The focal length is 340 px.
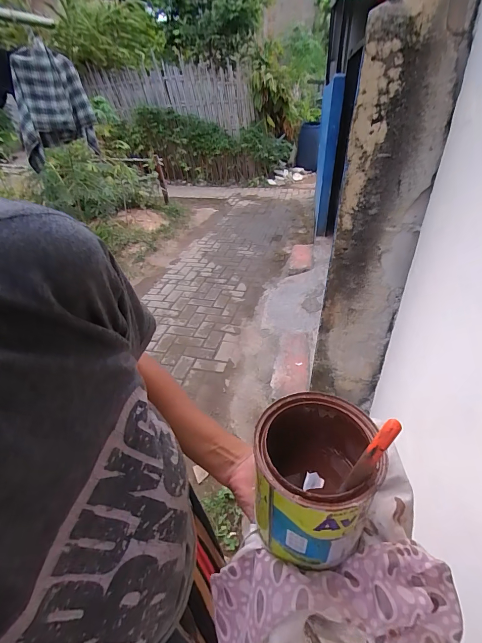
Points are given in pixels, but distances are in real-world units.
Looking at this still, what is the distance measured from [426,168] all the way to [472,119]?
15.3 centimetres

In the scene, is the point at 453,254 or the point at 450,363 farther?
the point at 450,363

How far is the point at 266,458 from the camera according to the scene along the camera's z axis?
26.5 cm

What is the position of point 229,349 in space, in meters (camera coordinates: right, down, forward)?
(-0.081, 0.191, 2.283)

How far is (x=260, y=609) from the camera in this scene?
27.8 cm

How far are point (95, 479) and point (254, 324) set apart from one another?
93.52 inches

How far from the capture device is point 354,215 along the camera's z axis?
3.347ft

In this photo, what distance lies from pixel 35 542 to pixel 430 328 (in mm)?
1265

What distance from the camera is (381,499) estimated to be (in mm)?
330

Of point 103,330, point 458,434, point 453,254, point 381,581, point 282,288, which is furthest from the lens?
point 282,288

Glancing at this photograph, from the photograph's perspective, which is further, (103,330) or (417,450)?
(417,450)

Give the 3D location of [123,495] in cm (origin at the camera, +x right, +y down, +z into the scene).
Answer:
(-7.6, 11.3, 21.7)

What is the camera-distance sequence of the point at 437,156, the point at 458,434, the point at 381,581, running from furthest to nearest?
the point at 458,434
the point at 437,156
the point at 381,581

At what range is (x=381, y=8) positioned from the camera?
2.510ft

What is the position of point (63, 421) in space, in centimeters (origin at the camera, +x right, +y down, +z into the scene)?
(-9.3, 5.2, 17.6)

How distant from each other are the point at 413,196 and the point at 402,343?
0.520 metres

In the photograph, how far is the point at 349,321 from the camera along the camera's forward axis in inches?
49.08

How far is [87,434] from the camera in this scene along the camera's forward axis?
18.9 cm

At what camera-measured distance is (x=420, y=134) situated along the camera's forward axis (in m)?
0.848

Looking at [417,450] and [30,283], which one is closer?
[30,283]

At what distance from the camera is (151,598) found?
9.29 inches

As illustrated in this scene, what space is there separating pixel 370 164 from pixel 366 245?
237 millimetres

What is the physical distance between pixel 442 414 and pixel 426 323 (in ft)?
1.110
